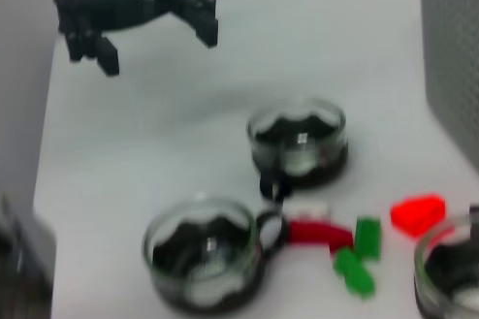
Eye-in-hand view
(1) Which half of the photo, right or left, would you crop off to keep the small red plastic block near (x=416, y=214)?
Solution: Left
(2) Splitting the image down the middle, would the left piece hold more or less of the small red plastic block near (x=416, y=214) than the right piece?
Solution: Less
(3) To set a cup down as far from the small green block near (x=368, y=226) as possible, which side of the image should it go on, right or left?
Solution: Left
